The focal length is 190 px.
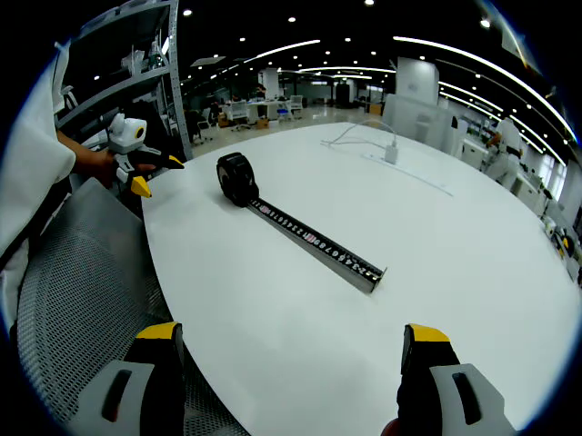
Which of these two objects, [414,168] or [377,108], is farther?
[377,108]

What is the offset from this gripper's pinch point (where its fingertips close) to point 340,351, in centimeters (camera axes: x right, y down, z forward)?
(3.7, 4.3, 1.6)

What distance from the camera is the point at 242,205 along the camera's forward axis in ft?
1.011

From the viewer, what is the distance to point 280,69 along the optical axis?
4.193 metres

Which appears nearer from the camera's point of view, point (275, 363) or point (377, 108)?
point (275, 363)

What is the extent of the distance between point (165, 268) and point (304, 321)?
0.632ft

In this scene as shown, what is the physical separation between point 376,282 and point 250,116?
14.673 feet

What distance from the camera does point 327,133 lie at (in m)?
0.619

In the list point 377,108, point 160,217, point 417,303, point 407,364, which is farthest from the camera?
point 377,108

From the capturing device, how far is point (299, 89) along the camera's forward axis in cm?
463.9

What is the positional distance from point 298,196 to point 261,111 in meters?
4.310

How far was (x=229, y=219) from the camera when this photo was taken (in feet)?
0.928

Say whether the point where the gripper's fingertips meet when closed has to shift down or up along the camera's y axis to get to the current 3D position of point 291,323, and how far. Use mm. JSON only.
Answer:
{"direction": "down", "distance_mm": 24}

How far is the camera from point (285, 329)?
16.0 centimetres

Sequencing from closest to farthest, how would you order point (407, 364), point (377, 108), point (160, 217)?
point (407, 364) → point (160, 217) → point (377, 108)

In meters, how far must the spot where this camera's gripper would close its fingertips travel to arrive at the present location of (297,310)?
0.051

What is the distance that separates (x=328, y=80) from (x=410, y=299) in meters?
6.376

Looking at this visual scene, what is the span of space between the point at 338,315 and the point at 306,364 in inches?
2.21

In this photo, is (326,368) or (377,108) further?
(377,108)

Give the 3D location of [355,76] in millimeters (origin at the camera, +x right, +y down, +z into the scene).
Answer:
(1807, -4538, 4089)

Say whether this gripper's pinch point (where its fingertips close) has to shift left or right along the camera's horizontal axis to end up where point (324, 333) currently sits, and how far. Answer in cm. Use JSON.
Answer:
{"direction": "right", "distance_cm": 2.4}

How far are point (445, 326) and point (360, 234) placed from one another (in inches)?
6.34

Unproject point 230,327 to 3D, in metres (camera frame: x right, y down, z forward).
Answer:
(-0.060, 0.092, 0.161)

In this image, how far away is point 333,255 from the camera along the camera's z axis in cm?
21.7

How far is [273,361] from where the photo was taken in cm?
13.7

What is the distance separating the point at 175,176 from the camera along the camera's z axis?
0.504 metres

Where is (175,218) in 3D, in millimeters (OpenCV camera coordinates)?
(-214, -23, 302)
